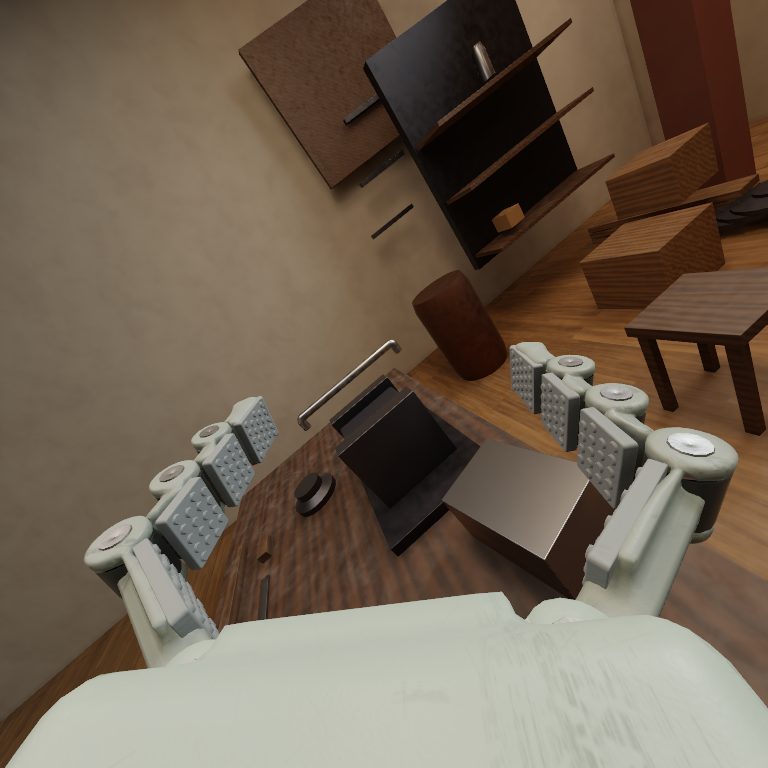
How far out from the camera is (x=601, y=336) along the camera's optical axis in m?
2.096

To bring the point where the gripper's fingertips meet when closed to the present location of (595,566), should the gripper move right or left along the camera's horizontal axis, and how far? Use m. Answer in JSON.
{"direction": "right", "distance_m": 0.036}

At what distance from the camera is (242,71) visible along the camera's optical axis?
8.353 ft

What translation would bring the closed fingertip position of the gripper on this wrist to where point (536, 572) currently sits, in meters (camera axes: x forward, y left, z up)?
(0.310, -0.223, -0.273)

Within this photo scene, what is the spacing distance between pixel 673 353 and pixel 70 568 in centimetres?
516.2

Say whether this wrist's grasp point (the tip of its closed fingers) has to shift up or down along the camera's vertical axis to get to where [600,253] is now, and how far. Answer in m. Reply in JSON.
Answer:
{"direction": "up", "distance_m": 0.883}

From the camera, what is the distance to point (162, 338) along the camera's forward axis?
281.6 cm

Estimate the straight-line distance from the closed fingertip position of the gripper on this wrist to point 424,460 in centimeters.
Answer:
63.6

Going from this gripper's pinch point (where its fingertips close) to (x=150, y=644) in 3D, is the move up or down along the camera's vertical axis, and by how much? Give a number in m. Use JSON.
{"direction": "down", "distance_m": 0.049}

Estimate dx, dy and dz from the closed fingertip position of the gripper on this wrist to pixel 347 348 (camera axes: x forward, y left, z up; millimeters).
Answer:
(3179, 389, 381)

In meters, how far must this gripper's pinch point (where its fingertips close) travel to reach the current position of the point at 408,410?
0.564

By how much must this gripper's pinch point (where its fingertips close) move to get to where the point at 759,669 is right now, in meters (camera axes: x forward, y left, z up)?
(0.160, -0.371, -0.279)

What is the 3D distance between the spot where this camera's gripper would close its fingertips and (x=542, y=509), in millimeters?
399

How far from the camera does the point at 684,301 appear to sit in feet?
3.954

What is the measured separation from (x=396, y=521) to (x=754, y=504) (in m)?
1.245

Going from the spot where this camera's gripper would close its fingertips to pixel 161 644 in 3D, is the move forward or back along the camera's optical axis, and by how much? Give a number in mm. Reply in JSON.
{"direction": "back", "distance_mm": 88}

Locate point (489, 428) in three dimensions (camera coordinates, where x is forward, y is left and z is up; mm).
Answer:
(804, -271, -114)

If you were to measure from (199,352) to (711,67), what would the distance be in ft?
14.175

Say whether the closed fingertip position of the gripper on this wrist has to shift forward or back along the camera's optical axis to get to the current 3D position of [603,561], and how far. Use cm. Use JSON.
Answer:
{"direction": "back", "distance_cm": 9.6}

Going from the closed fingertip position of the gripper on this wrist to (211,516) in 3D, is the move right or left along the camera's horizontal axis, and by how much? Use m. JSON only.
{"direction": "left", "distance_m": 0.058}
